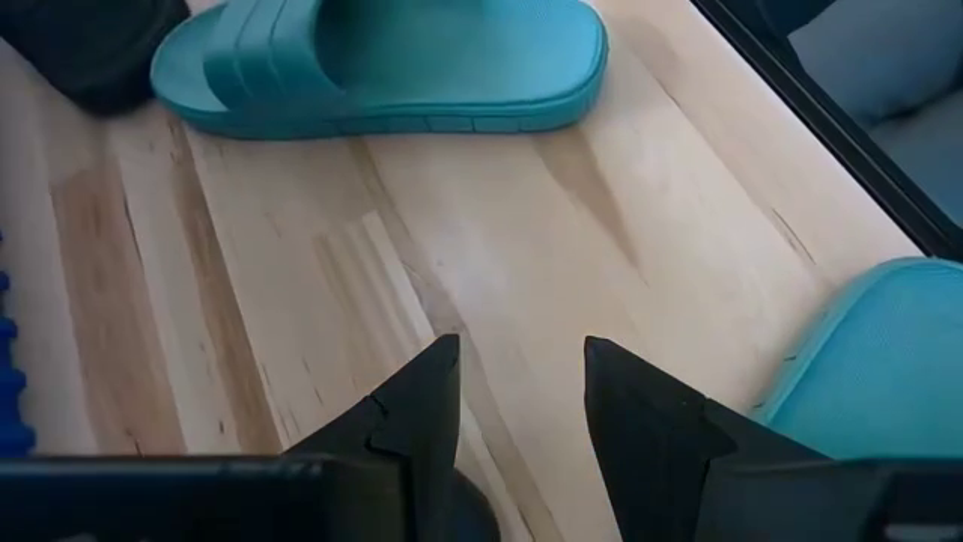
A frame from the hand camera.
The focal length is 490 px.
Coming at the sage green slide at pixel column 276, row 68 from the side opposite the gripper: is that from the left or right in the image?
left

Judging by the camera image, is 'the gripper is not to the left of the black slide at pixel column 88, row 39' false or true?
true

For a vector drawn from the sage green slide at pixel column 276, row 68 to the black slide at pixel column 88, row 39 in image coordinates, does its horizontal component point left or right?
left

